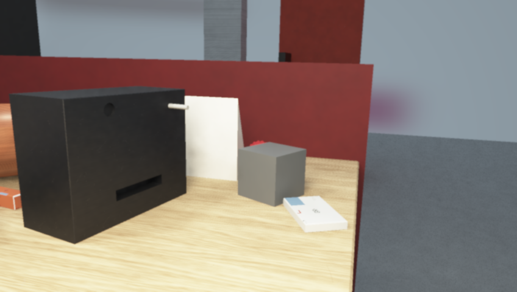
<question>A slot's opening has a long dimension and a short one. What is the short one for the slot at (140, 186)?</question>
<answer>1.1 centimetres</answer>
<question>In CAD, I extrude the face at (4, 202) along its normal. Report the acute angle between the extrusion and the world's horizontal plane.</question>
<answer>0°</answer>
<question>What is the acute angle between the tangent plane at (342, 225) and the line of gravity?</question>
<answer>1°</answer>
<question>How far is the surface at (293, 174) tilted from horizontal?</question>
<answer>90°</answer>
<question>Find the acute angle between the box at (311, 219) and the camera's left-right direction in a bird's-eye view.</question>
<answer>77°</answer>
